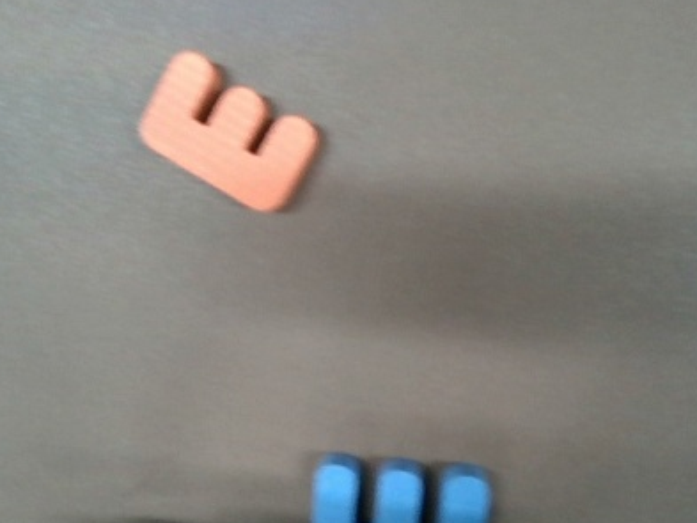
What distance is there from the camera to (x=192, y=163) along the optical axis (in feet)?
0.454

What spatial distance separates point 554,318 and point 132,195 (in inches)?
3.65

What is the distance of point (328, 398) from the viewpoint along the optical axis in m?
0.149

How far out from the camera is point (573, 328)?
0.471ft

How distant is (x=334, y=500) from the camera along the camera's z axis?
144 mm

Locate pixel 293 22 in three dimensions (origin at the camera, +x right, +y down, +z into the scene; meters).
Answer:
(-0.011, -0.047, 0.141)

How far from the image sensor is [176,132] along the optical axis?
13.8cm

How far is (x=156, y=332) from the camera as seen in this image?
0.492 feet

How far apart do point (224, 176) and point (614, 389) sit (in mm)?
92

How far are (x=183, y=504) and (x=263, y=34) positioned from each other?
104mm

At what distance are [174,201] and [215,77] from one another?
2.7 cm

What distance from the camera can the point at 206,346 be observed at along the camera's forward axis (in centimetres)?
15.0

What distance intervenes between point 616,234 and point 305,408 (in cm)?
7.5

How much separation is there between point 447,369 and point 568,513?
0.043 meters

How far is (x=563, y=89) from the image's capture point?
13.9cm

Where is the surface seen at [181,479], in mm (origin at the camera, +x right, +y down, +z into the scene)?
(-38, 50, 153)

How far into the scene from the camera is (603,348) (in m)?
0.144

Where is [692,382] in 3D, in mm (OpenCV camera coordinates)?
(73, 25, 143)
